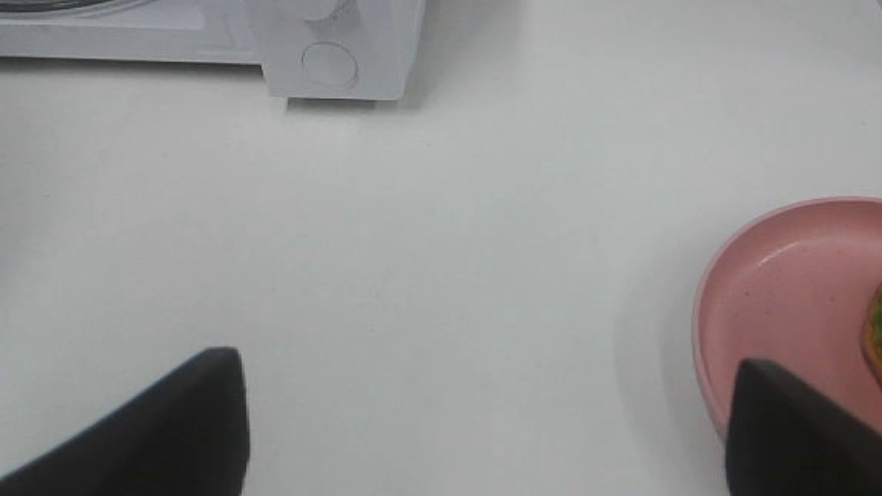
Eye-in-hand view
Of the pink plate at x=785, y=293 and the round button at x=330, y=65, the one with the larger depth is the round button.
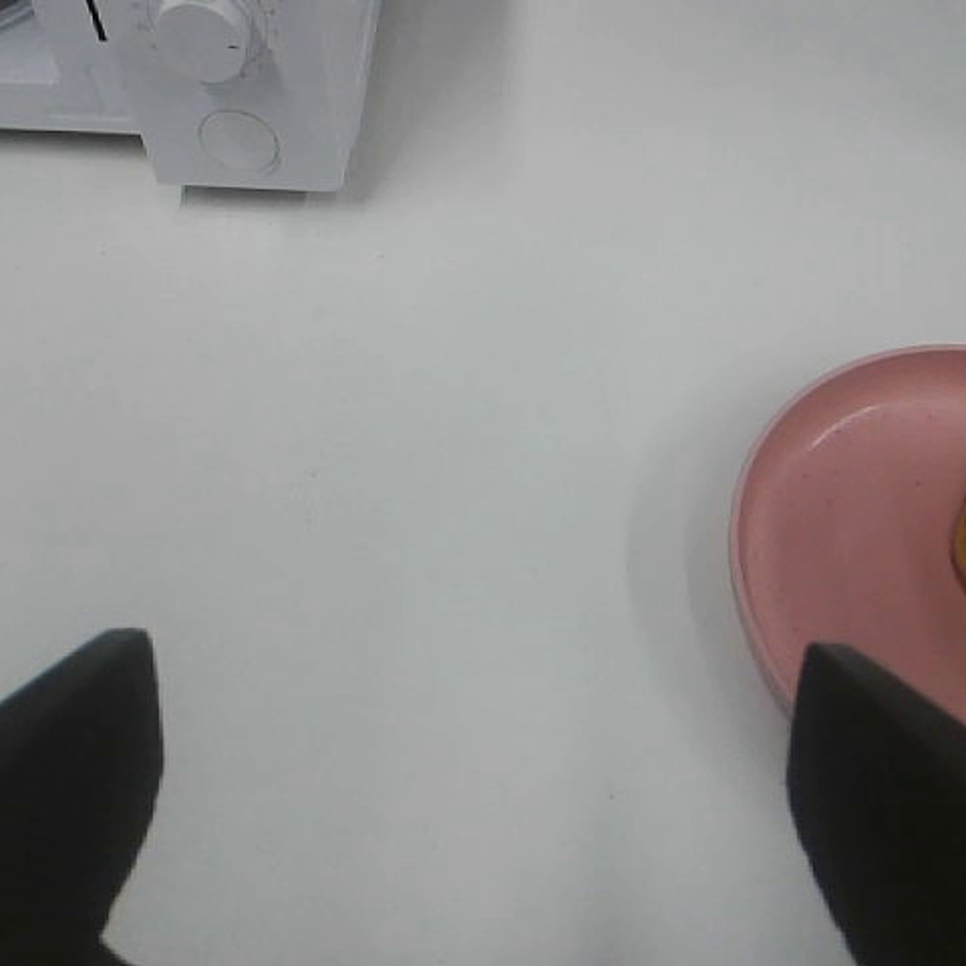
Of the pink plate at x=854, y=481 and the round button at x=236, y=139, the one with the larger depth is the round button.
